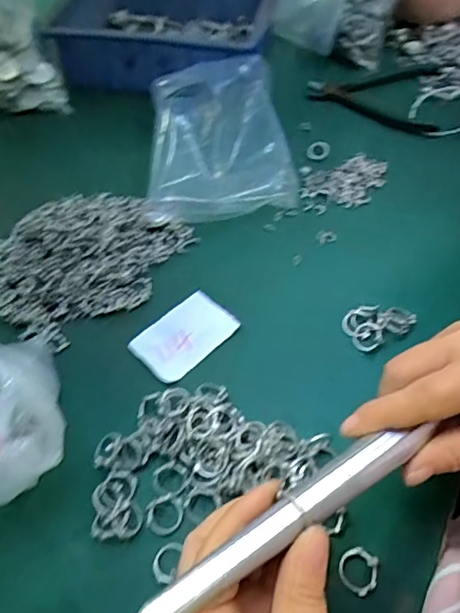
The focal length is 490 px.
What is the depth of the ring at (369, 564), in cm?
28.4
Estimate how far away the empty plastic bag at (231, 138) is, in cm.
46.9
